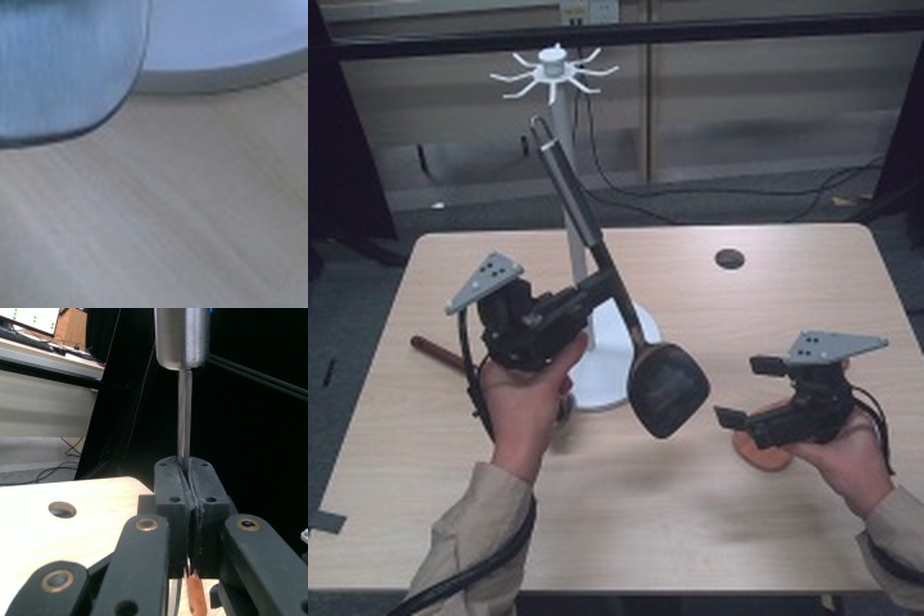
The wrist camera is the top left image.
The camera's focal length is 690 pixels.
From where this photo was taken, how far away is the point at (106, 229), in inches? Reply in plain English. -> In this image, the depth of the point at (106, 229) is roughly 9.1 inches.
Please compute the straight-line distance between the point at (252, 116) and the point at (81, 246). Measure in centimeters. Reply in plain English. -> A string stretched from the point at (252, 116) to the point at (81, 246) would measure 8.0 centimeters.
